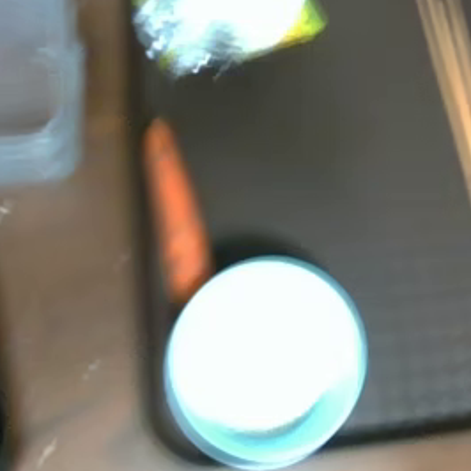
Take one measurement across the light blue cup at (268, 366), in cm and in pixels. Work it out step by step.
True size ≈ 12.1 cm
Endpoints: (196, 294), (333, 432)
Apparent size = √((333 − 196)² + (432 − 294)²) = 194 px
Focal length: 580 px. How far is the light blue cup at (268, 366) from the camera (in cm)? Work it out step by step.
Depth = focal length × true size / apparent size = 580 × 12.1 / 194 = 36.2 cm
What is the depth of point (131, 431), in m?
0.382
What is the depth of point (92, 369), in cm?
38.9
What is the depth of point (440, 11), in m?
0.498
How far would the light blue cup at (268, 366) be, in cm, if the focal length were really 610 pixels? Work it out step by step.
Depth = focal length × true size / apparent size = 610 × 12.1 / 194 = 38.0 cm
